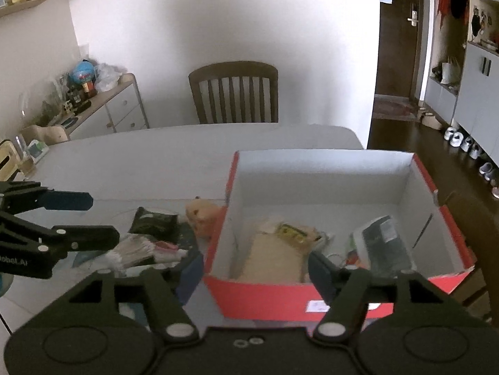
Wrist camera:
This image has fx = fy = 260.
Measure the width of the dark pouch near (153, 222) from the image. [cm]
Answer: 4.5
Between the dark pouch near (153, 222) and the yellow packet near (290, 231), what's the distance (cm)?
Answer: 22.1
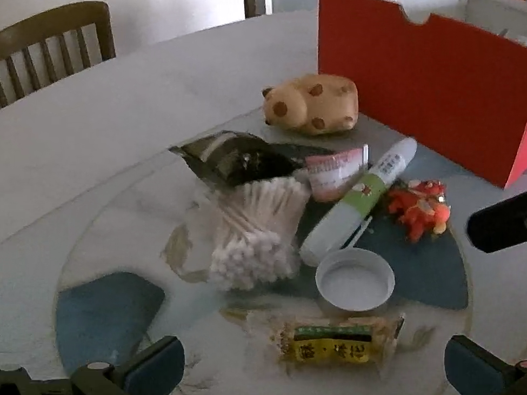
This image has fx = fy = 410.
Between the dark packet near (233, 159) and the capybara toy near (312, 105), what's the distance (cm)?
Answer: 8.7
